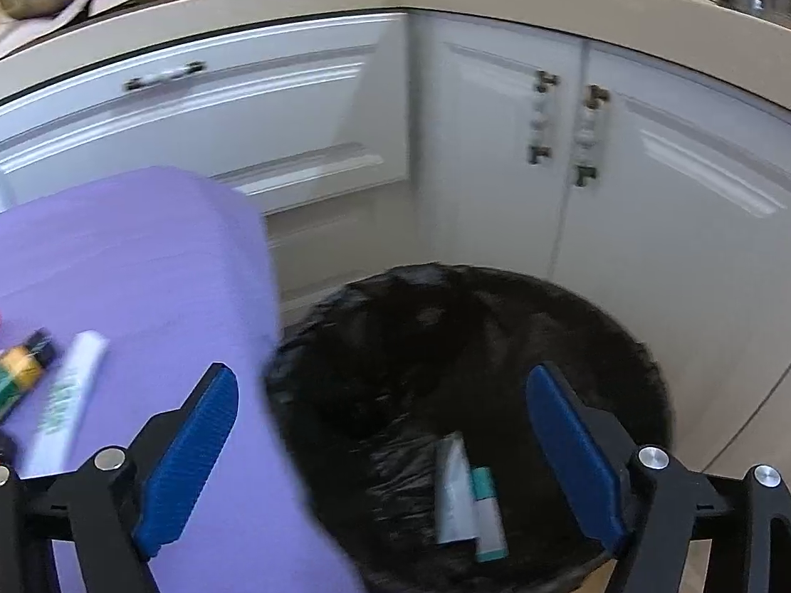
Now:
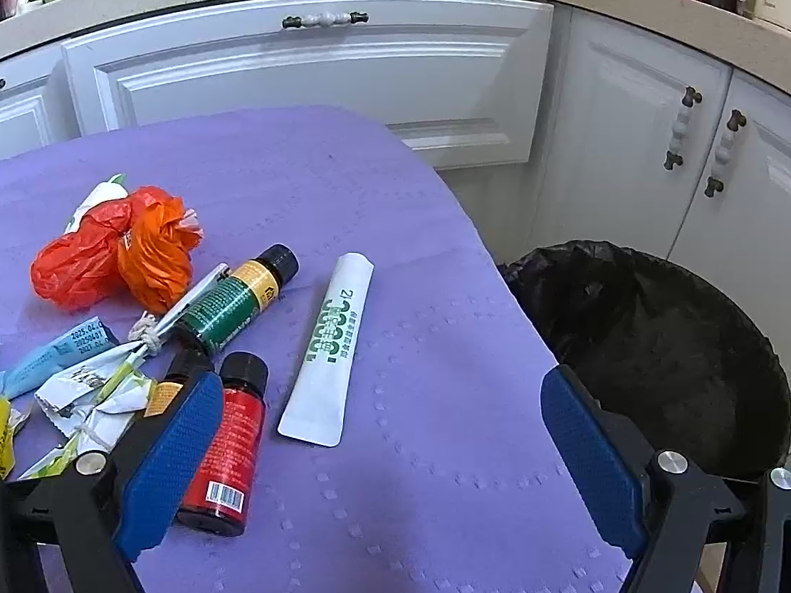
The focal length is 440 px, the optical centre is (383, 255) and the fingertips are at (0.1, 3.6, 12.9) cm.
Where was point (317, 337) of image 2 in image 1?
[47, 411]
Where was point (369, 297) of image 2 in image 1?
[98, 370]
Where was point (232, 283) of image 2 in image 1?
[3, 367]
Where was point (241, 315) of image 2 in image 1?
[8, 394]
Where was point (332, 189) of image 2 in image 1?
[114, 261]
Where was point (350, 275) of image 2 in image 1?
[79, 353]
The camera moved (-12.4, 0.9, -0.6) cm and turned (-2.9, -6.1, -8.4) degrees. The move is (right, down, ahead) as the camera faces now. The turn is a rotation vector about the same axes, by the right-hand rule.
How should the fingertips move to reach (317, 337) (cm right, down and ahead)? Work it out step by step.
Same point in image 1: (47, 411)
Lens distortion: too large to triangulate
Estimated depth ≈ 18.0 cm
Right of the camera ≈ -2.8 cm
Down from the camera ≈ 3.5 cm
Offset = (right, down, depth) - fingertips = (-2.8, 3.5, 18.0) - (0.1, 3.6, 12.9) = (-2.9, -0.1, 5.1) cm
Between the fingers? no
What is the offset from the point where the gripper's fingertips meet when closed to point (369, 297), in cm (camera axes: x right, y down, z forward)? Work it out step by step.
Same point in image 1: (98, 370)
Lens distortion: too large to triangulate
Estimated depth ≈ 21.3 cm
Right of the camera = (x - centre x) × depth / focal length = (369 - 383) × 21.3 / 440 = -0.7 cm
Down from the camera = (y - centre y) × depth / focal length = (297 - 255) × 21.3 / 440 = 2.0 cm
Offset = (right, down, depth) - fingertips = (-0.7, 2.0, 21.3) - (0.1, 3.6, 12.9) = (-0.8, -1.6, 8.4) cm
Between the fingers? no
